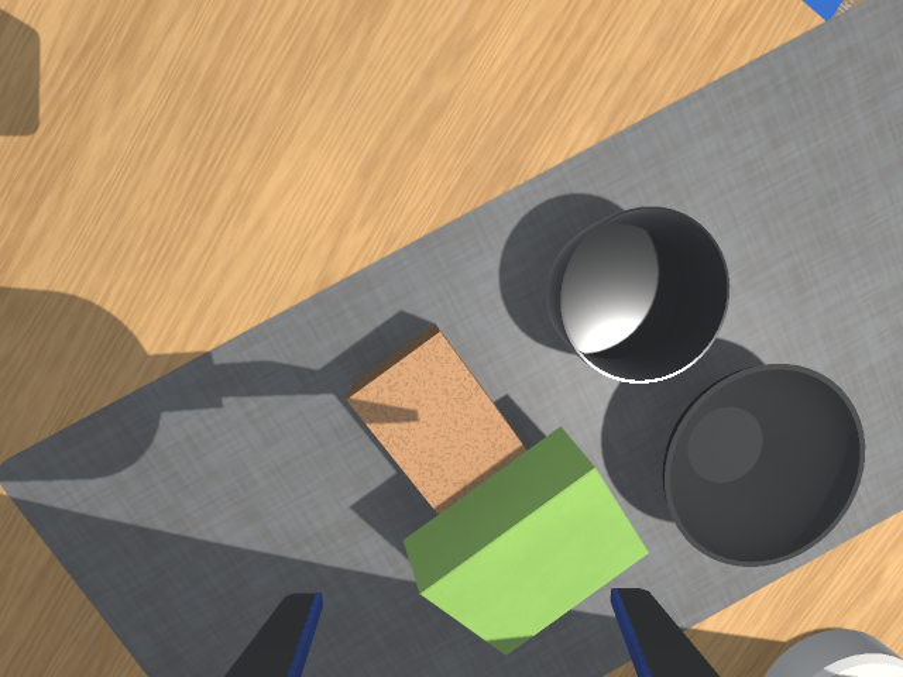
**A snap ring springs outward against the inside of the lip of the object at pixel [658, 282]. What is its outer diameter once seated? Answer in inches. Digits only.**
2.7

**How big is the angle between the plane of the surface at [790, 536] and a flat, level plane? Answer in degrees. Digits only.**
60

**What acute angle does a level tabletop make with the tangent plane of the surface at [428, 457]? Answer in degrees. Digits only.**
0

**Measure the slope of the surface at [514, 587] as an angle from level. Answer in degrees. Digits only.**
24

